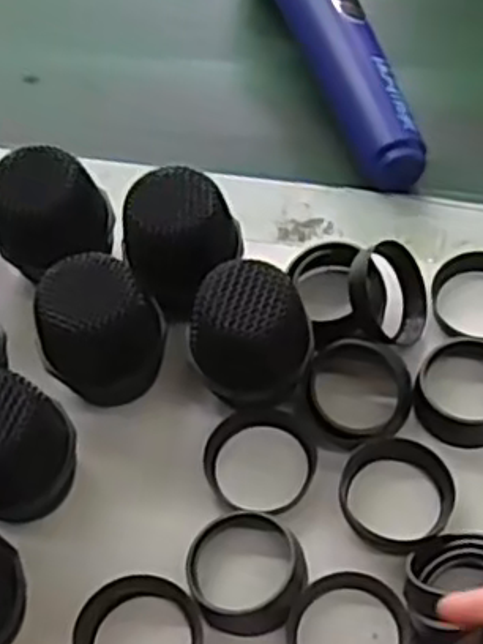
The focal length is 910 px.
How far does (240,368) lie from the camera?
343 mm

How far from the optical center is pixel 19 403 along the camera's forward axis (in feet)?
1.076

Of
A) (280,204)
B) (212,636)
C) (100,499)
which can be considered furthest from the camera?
(280,204)

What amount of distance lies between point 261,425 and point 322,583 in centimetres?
7.0

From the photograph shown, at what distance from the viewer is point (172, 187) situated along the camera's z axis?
14.47 inches

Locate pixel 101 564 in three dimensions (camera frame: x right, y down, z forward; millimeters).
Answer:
(-53, 92, 348)

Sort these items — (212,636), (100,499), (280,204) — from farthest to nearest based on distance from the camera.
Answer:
(280,204) → (100,499) → (212,636)

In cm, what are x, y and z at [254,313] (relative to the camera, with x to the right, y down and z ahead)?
(0.5, -0.3, 33.4)

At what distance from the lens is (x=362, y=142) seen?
429 millimetres

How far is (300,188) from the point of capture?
43.8cm

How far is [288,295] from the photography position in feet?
1.113

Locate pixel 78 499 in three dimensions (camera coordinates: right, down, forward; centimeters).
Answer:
(-6.4, 7.1, 36.4)

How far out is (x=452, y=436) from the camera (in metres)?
0.361

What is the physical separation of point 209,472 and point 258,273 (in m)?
0.082

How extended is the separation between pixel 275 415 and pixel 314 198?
12.1 cm

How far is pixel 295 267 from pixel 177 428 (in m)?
0.084

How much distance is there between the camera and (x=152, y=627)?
328mm

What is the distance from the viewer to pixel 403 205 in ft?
1.421

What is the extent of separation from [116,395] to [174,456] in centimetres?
3.4

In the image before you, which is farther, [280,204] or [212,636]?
[280,204]

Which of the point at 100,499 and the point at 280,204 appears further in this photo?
the point at 280,204
